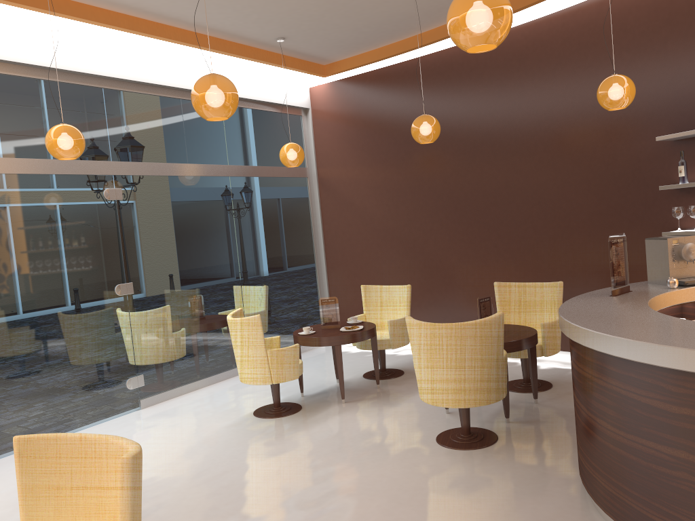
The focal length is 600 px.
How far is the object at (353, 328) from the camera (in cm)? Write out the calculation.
Edges: (340, 329), (363, 327)
Physical size ≈ 23.7 cm
Size in pixels = √((363 - 340)² + (329 - 327)²) = 23 px
Depth = focal length · physical size / size in pixels = 600 · 23.7 / 23 = 618.3 cm
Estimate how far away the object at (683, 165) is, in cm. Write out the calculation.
Edges: (681, 151), (683, 183)
Physical size ≈ 29.7 cm
Size in pixels = √((683 - 681)² + (183 - 151)²) = 32 px
Depth = focal length · physical size / size in pixels = 600 · 29.7 / 32 = 556.9 cm
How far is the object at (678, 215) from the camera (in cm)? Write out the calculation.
Edges: (677, 206), (677, 231)
Physical size ≈ 22.9 cm
Size in pixels = 231 - 206 = 25 px
Depth = focal length · physical size / size in pixels = 600 · 22.9 / 25 = 549.6 cm
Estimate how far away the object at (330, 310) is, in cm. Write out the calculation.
Edges: (328, 297), (331, 328)
Physical size ≈ 33.0 cm
Size in pixels = √((331 - 328)² + (328 - 297)²) = 31 px
Depth = focal length · physical size / size in pixels = 600 · 33.0 / 31 = 638.7 cm
